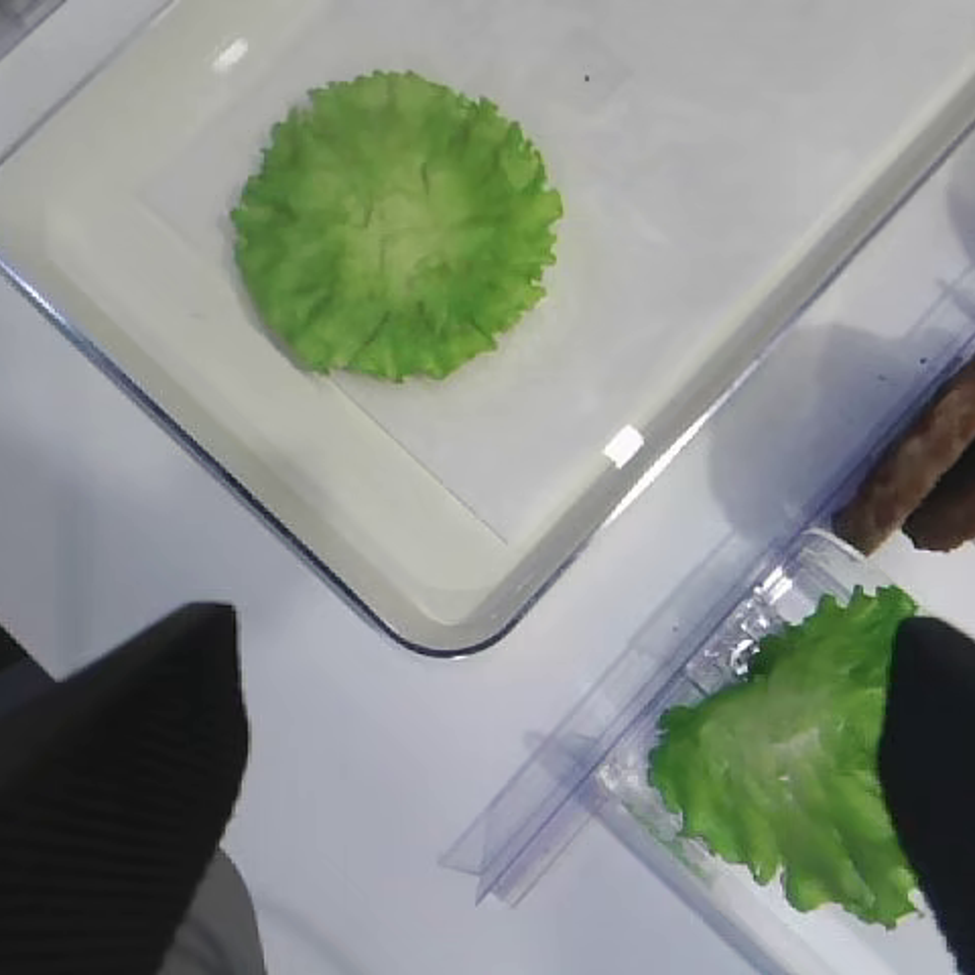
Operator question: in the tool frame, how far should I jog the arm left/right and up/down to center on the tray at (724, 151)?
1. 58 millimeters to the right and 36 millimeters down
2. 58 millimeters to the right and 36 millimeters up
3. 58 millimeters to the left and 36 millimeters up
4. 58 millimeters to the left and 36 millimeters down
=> 2.
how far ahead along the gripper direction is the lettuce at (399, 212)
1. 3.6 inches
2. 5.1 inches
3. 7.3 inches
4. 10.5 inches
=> 4.
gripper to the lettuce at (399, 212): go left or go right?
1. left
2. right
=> 1.
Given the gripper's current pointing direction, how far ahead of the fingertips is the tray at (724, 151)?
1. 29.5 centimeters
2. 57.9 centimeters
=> 1.
